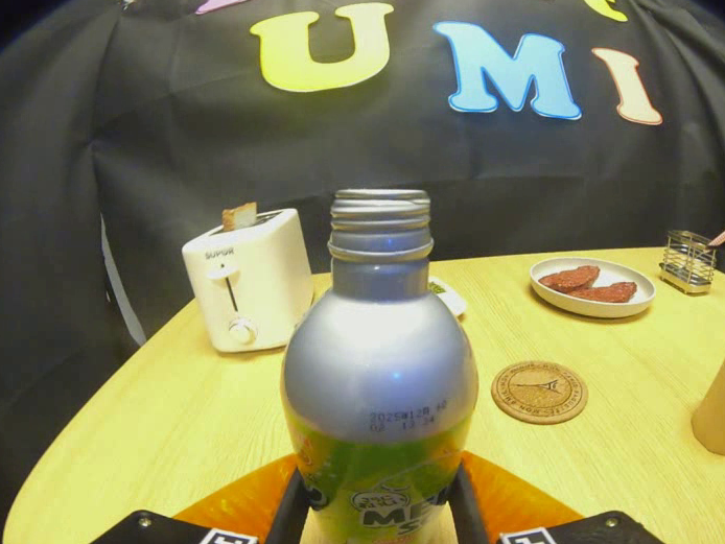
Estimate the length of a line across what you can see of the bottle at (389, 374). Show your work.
Real span: about 5.5 cm
Edges: (283, 397), (472, 357)
Span in pixels = sqrt((472 - 283)^2 + (397 - 357)^2) = 193 px
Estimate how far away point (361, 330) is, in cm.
8.6
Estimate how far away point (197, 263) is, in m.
0.323
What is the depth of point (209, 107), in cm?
51.6
